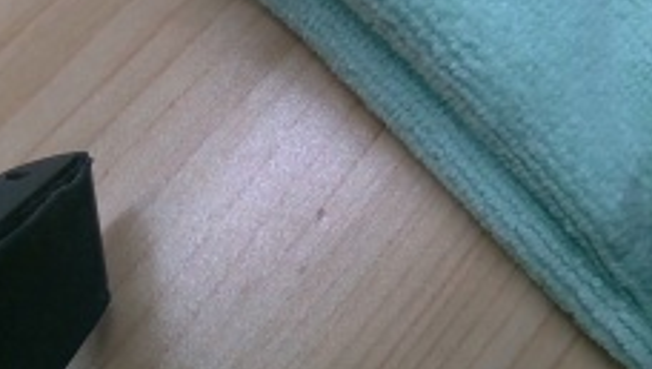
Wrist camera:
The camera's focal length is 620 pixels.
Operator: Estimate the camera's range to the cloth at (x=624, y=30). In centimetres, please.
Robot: 9.4 cm, roughly.
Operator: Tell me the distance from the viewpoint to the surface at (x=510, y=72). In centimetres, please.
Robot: About 8.7 cm from the camera.
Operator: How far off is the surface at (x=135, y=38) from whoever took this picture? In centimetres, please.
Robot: 11.6 cm, roughly.
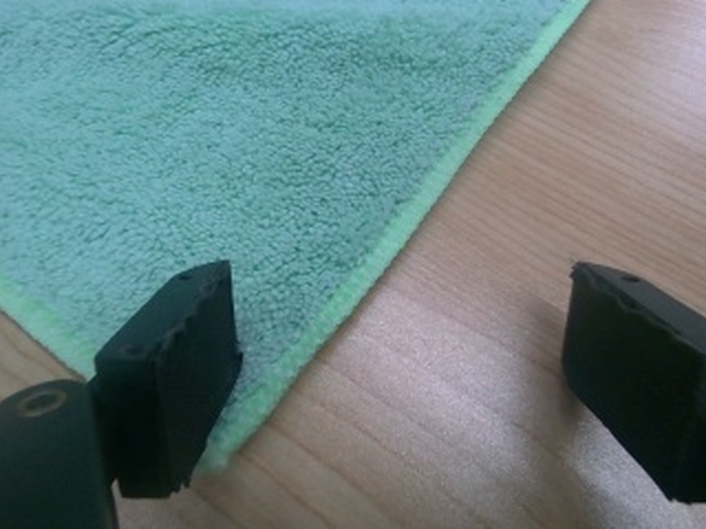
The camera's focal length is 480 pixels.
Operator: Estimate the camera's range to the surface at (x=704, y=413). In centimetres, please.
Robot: 6.1 cm, roughly.
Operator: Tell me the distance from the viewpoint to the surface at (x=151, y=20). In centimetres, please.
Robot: About 13.9 cm from the camera.
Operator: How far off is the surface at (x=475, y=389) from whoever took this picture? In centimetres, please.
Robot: 10.3 cm, roughly.
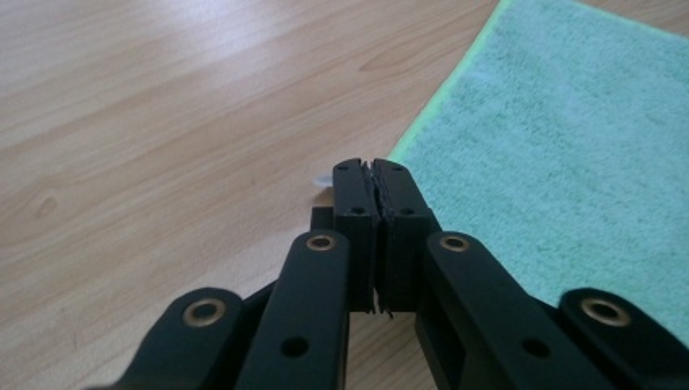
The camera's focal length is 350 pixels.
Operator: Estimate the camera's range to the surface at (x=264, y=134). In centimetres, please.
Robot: 16.5 cm, roughly.
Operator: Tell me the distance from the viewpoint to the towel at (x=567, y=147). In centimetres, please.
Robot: About 17.1 cm from the camera.
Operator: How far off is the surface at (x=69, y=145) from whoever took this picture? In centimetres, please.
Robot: 15.7 cm, roughly.
